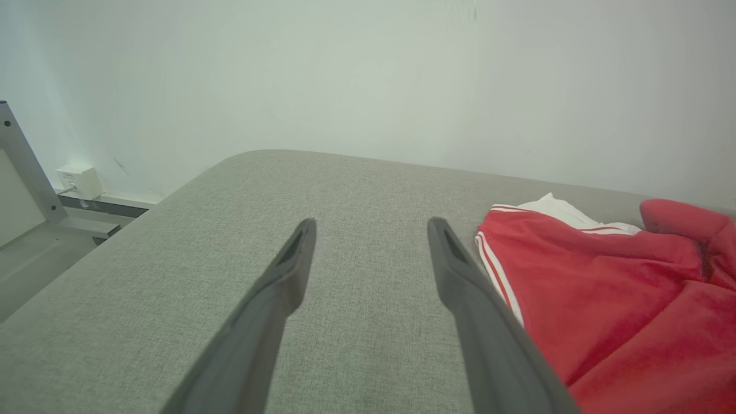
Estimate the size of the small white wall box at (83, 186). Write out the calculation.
Real size ≈ 10.8 cm
Opposite edges: (73, 164), (90, 200)
Size in the image = sqrt((90 - 73)^2 + (200 - 164)^2) = 40 px
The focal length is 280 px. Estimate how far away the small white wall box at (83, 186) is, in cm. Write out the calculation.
Distance = focal length * real size / size in the image = 280 * 10.8 / 40 = 75.6 cm
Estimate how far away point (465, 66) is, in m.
0.55
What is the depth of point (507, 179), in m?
0.45
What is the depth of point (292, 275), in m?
0.08
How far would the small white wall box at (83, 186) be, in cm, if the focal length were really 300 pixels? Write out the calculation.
Distance = focal length * real size / size in the image = 300 * 10.8 / 40 = 81.0 cm
